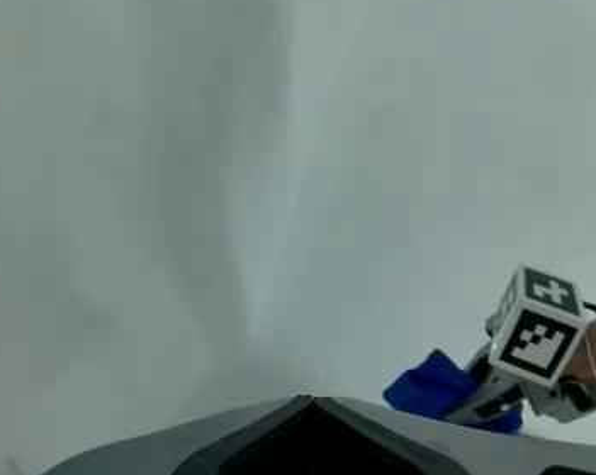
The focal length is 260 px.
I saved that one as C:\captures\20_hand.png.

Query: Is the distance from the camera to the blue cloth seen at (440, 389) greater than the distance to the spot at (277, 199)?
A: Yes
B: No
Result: B
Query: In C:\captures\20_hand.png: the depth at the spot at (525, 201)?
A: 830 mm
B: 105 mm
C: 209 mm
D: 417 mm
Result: D
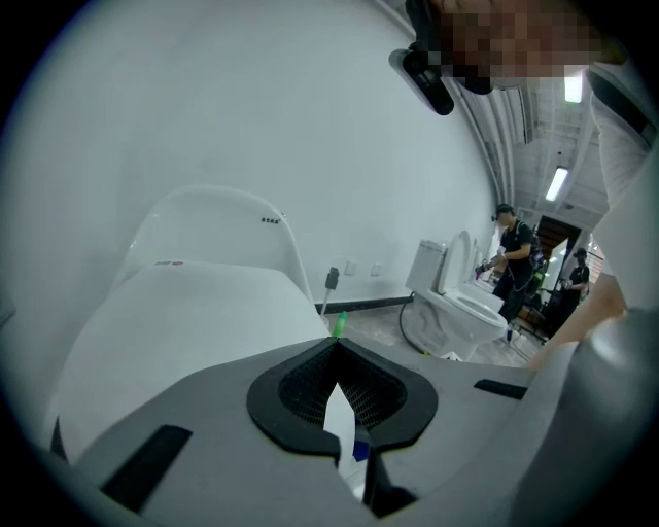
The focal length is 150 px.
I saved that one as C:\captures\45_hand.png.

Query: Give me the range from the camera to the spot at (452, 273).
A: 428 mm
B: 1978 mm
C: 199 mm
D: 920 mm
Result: D
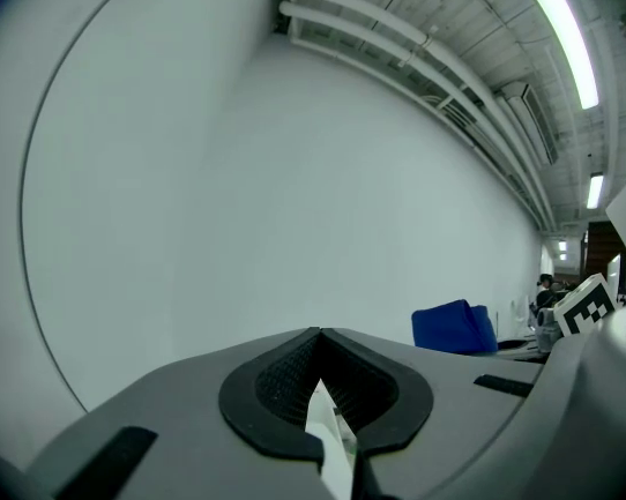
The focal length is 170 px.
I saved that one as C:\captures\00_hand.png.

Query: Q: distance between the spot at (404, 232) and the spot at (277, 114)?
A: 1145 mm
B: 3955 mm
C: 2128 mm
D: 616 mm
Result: A
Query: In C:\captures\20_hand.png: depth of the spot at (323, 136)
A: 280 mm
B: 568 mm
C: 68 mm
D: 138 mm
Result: B
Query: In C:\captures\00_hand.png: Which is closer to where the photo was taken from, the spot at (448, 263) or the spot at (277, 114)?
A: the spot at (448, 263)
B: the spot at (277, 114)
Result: B
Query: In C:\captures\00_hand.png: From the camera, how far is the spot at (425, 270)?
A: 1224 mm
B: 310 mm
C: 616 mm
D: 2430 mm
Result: A
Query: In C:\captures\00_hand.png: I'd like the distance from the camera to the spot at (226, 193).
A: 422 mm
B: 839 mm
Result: B
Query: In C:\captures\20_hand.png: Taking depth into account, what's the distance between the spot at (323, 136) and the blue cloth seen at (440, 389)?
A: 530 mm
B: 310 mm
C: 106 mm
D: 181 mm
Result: A
